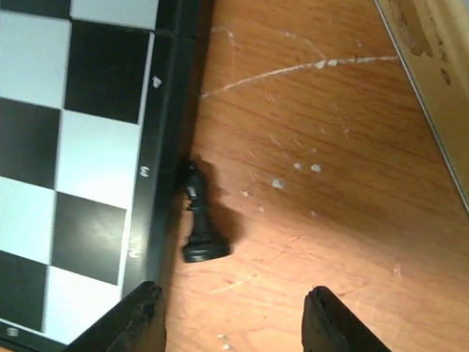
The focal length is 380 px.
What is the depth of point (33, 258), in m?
0.153
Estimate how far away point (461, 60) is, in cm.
7.7
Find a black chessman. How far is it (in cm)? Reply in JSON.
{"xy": [208, 245], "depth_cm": 14.3}
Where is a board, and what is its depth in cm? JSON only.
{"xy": [67, 48], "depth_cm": 13.5}
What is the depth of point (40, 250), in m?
0.151
